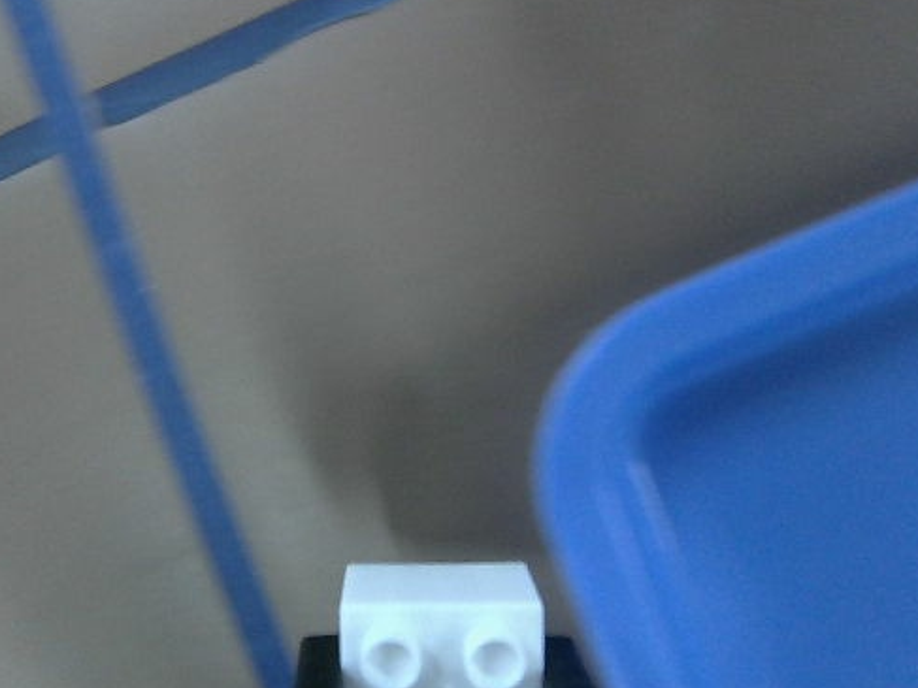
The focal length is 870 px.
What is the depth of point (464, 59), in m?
0.212
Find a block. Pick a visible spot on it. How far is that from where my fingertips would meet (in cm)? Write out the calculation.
Where the fingertips would meet: pixel (445, 680), depth ~ 16.0 cm
Block: pixel (442, 641), depth ~ 14.3 cm
Forward = object depth - fingertip depth = 14.3 - 16.0 = -1.7 cm
Right of the fingertips ~ -0.2 cm
Down from the fingertips ~ -1.3 cm
Total distance = sqrt(forward**2 + right**2 + down**2) = sqrt((-1.7)**2 + (-0.2)**2 + (-1.3)**2) = 2.1 cm
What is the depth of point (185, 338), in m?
0.221
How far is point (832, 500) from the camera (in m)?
0.209
